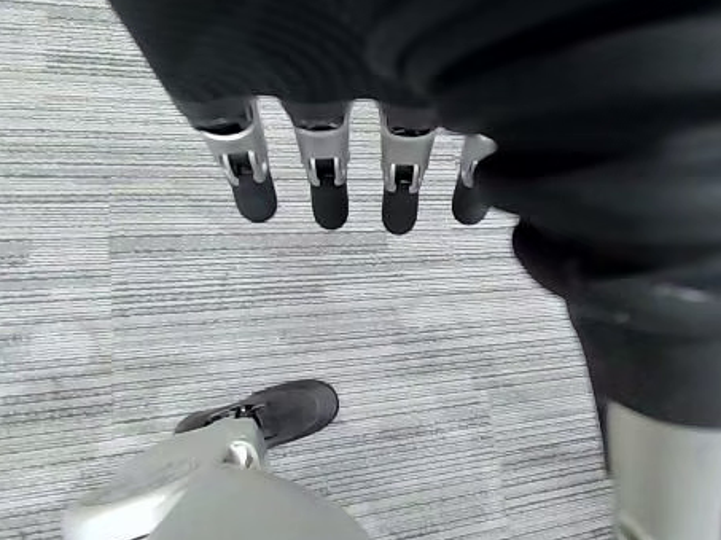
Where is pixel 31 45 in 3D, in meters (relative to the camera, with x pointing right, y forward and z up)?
(-0.411, 0.669, 0.281)

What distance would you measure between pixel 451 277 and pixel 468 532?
353 millimetres

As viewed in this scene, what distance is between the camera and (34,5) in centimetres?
68.1

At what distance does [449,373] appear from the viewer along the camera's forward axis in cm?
69.6

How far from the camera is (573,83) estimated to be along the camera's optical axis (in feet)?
0.161

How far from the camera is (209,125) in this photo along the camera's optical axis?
125 mm

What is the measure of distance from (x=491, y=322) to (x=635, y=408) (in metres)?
0.670

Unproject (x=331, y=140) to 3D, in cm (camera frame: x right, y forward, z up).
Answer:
(-0.8, 15.2, 3.9)

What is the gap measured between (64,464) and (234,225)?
33.1cm

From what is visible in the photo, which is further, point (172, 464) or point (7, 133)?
point (7, 133)

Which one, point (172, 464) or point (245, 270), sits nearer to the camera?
point (172, 464)

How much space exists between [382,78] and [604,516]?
2.705 feet

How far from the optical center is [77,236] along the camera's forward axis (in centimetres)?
62.5

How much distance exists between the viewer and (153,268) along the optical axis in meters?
0.636

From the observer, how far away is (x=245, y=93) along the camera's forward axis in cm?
9.8

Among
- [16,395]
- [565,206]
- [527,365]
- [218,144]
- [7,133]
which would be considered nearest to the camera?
[565,206]

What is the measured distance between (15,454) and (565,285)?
2.188 ft

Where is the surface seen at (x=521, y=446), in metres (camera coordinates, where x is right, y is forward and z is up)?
(0.234, 0.698, -0.257)

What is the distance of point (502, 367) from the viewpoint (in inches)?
28.18

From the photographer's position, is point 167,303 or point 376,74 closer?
point 376,74

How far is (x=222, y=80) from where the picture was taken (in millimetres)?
93

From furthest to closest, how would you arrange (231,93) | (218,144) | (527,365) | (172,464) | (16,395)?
1. (527,365)
2. (16,395)
3. (172,464)
4. (218,144)
5. (231,93)

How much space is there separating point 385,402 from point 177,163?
1.370 feet
